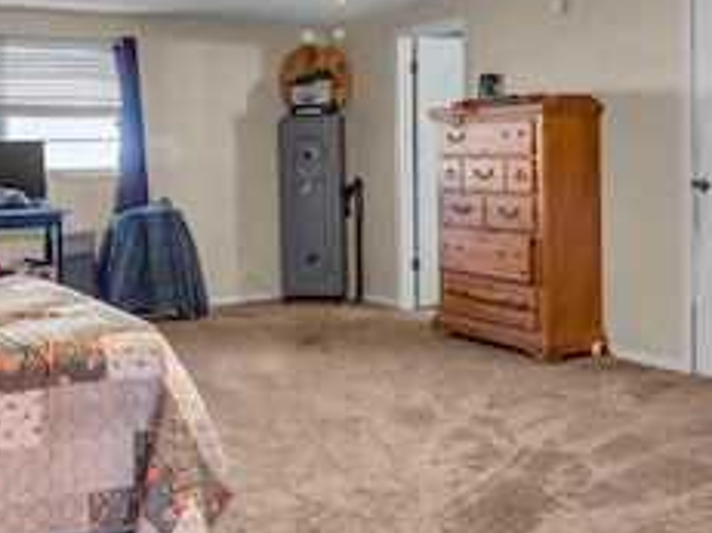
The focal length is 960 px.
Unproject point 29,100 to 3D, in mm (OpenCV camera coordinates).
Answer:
(-2251, -1150, 6429)

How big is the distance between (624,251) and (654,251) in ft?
0.65

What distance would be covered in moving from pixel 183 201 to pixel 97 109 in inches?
36.3

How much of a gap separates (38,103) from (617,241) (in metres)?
3.90

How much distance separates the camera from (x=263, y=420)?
4.20 m

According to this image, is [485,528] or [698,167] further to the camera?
[698,167]

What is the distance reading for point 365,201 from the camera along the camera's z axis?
287 inches

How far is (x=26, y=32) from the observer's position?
6.29 m

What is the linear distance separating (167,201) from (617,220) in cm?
315

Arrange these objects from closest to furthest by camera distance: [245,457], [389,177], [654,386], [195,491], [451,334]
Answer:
[195,491] → [245,457] → [654,386] → [451,334] → [389,177]

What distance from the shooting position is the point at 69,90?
259 inches

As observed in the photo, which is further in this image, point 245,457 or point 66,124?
point 66,124

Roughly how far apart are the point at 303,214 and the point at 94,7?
2.13 meters

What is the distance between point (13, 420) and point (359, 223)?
5020 millimetres

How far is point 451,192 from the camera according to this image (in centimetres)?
588

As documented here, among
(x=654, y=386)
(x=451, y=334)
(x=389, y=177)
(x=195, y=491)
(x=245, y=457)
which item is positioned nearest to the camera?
(x=195, y=491)

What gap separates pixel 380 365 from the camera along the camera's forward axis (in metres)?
5.24

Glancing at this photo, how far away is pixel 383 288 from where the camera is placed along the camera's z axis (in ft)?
23.8

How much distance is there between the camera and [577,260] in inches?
212

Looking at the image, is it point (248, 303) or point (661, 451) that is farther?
point (248, 303)

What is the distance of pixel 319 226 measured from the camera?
722cm

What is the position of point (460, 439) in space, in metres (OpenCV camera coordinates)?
(0.41, 0.68, 3.97)

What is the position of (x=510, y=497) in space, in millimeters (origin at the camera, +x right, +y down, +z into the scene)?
(504, 759, 3327)
